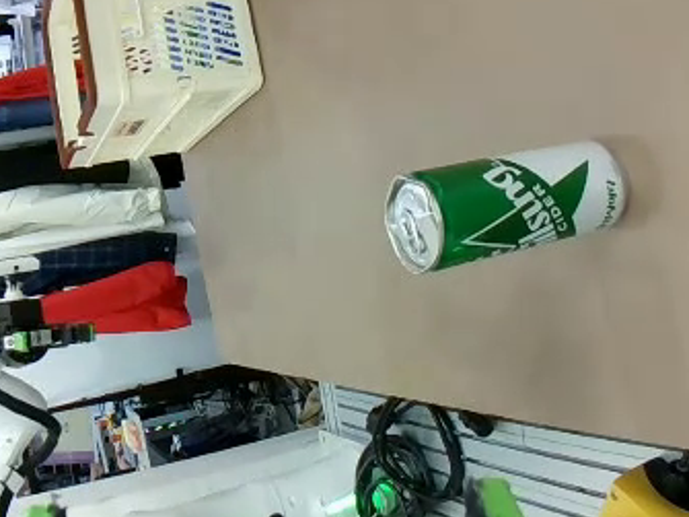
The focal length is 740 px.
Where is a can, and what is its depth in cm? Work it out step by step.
Position in the image: (453, 215)
Edges: (494, 159), (517, 251)
Size in the image = √((517 − 494)² + (251 − 159)²) = 95 px
Physical size ≈ 4.8 cm
Distance = focal length × physical size ÷ size in the image = 740 × 4.8 ÷ 95 = 37.4 cm
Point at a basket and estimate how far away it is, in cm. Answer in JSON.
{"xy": [147, 3], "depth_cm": 79.9}
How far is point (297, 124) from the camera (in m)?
0.786
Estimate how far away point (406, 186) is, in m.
0.364
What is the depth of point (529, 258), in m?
0.487
